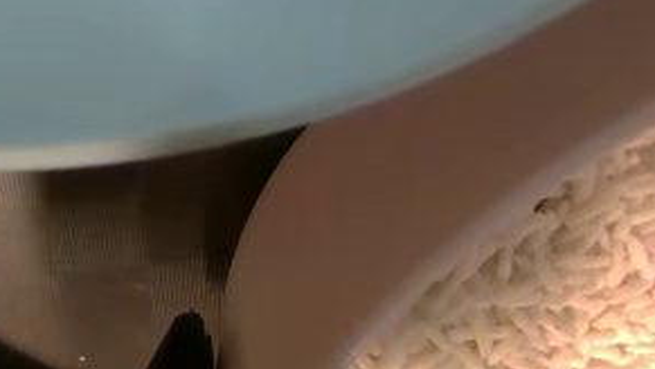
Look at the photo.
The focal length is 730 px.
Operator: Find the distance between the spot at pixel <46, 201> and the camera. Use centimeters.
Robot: That's 9.2 centimeters.
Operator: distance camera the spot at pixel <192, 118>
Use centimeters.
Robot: I'd say 4.4 centimeters.
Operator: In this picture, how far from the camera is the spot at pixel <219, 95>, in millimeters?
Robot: The spot at pixel <219, 95> sits about 45 millimeters away.
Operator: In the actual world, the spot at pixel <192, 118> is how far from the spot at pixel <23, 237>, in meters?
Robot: Estimated: 0.061 meters.
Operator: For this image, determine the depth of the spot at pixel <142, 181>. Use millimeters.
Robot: Looks like 95 millimeters.
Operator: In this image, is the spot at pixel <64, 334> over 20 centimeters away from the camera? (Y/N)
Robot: N
